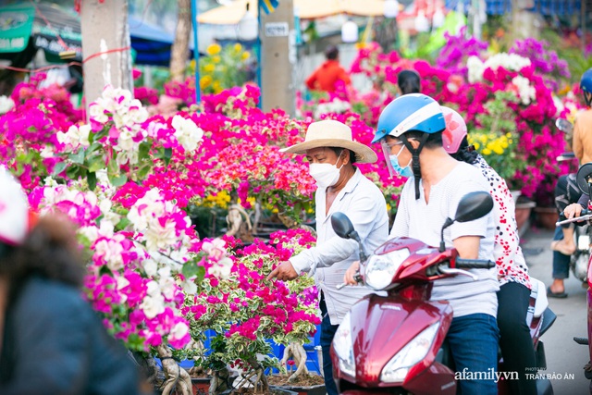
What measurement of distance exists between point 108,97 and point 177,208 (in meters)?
1.10

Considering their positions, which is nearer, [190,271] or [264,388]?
[190,271]

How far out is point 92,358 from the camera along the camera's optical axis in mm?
4312

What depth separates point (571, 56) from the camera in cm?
3487

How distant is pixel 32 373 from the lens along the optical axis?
4.07 meters

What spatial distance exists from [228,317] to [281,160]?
3300 millimetres

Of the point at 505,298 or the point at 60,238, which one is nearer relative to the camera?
the point at 60,238

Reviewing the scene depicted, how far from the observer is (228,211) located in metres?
16.1

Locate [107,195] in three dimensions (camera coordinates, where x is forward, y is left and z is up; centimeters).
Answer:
(852, 94, 1)

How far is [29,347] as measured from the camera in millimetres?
4121

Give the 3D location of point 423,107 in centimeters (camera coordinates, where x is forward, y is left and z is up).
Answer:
(773, -58, 41)

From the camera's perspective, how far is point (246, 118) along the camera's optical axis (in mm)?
14797

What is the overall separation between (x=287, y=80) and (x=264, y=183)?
6202 mm

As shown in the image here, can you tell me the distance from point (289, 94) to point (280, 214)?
589 cm

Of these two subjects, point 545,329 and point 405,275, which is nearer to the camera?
point 405,275

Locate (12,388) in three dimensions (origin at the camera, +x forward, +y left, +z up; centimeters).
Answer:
(412, 69, -46)

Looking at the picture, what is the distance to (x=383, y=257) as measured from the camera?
689cm

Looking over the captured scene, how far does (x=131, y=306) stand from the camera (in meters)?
6.42

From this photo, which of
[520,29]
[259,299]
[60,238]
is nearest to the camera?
[60,238]

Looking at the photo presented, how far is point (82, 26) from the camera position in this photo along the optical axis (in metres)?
12.8

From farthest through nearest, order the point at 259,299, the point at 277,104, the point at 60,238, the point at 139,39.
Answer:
the point at 139,39 → the point at 277,104 → the point at 259,299 → the point at 60,238

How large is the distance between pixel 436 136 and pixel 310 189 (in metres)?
4.65

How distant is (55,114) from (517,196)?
27.7ft
